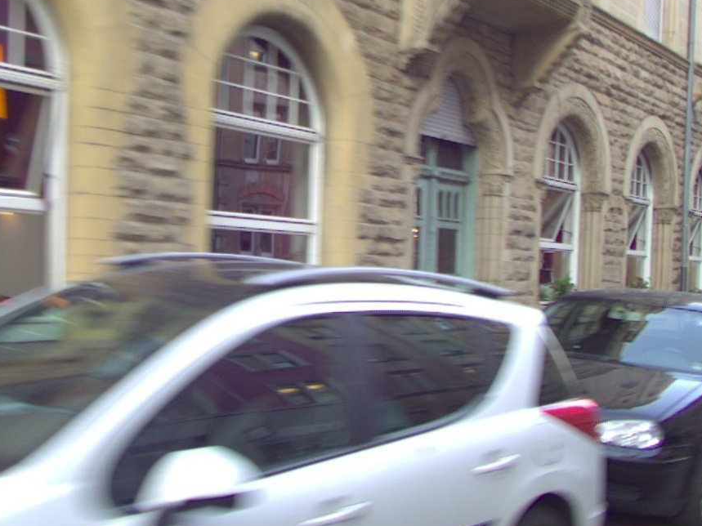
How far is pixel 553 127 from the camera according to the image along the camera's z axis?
12.6m

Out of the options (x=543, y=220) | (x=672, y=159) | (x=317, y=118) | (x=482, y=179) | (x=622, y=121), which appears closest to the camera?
(x=317, y=118)

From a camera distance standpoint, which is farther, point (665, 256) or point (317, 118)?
point (665, 256)

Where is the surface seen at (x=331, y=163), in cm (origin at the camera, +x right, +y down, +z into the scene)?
(-23, -102, 877)

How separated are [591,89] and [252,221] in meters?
7.45

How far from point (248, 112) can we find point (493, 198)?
143 inches

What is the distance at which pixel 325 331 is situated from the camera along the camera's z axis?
9.32 ft

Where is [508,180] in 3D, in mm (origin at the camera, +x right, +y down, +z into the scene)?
(2031, -1055, 11494)

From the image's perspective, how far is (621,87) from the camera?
1440cm

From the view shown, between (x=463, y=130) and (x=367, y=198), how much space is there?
270 centimetres

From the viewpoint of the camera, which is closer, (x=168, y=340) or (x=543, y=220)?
(x=168, y=340)

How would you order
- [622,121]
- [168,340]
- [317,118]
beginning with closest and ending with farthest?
[168,340] < [317,118] < [622,121]

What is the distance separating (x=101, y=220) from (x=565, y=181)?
915cm

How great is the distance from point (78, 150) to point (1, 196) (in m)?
0.71

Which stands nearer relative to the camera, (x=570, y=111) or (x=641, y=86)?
(x=570, y=111)

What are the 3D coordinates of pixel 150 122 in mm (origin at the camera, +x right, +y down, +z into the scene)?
(-1654, -1120, 6571)

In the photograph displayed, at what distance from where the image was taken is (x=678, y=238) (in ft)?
55.3

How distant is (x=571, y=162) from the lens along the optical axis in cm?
1389

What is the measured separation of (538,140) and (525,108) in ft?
2.08

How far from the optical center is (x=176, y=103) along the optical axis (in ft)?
22.4

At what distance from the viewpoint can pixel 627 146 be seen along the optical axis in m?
14.6

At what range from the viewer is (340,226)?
875cm

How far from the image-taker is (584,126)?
13779 millimetres
